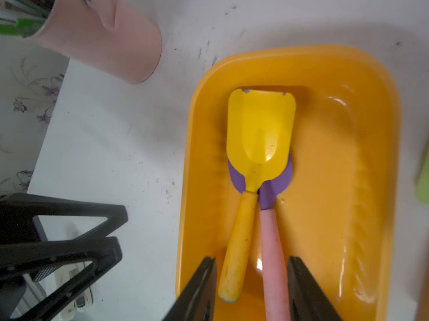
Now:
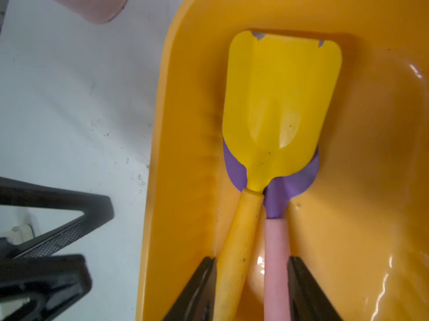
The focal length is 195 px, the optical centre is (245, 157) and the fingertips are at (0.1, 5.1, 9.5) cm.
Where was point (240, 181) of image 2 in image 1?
[241, 186]
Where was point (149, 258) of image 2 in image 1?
[181, 237]
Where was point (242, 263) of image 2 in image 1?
[245, 242]
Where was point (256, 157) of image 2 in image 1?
[250, 168]
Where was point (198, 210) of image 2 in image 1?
[212, 209]
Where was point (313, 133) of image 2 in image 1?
[285, 149]
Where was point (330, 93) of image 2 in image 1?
[291, 123]
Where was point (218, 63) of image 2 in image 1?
[221, 109]
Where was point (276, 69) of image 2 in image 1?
[256, 111]
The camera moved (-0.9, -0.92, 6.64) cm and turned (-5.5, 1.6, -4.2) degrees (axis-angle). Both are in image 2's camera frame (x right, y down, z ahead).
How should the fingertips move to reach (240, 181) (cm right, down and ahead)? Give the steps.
Same point in image 1: (241, 186)
Lens distortion: small, but non-square pixels can throw off triangulation
Estimated depth ≈ 14.3 cm
Right of the camera ≈ -0.4 cm
Down from the camera ≈ 1.6 cm
From the fingertips = (right, down, depth) - fingertips = (-0.4, 1.6, 14.3) - (0.1, 5.1, 9.5) = (-0.5, -3.5, 4.8) cm
Would closing now pinch that exact spot? no
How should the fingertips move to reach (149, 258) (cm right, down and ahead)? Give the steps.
Same point in image 1: (181, 237)
Lens distortion: small
Corrected for the turn = (181, 237) rotated by (5.5, -1.6, 4.2) degrees = (172, 212)
Disparity in y = 212 - 258 = -46 px
Pixels from centre = 212 - 157 = 55 px
Depth = (focal length × move down - pixels from centre × move ahead) / disparity = (195 × (-0.92) - 55 × 6.64) / (-46) = (-179.4 - 365.2) / (-46) = -544.6 / (-46) = 11.8 cm
Right of the camera ≈ -5.9 cm
Down from the camera ≈ 5.7 cm
From the fingertips = (right, down, depth) - fingertips = (-5.9, 5.7, 11.8) - (0.1, 5.1, 9.5) = (-6.0, 0.6, 2.3) cm
Would closing now pinch that exact spot? no
